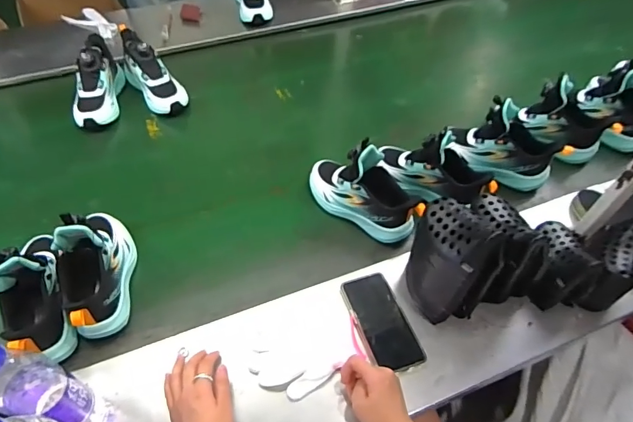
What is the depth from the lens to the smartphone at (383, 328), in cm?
62.0
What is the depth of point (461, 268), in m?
0.549
